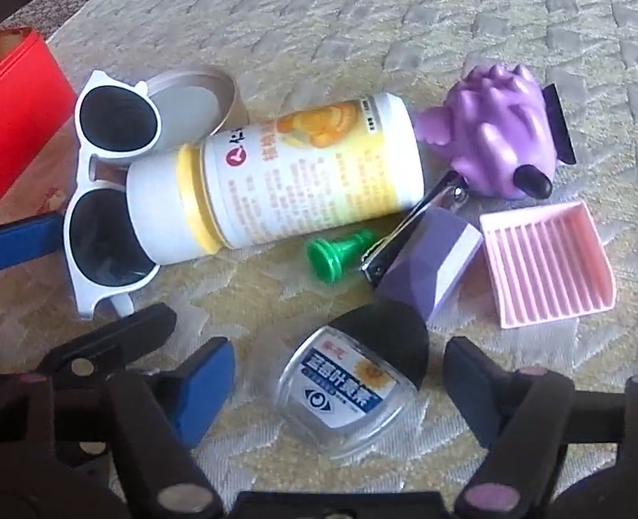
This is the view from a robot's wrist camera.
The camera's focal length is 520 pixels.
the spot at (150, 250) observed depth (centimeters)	19
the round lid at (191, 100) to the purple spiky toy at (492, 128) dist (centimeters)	15
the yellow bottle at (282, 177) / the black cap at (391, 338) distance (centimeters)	7
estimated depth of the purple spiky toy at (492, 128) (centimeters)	16
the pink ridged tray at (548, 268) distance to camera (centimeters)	17
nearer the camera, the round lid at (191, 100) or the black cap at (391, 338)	black cap
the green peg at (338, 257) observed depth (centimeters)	18
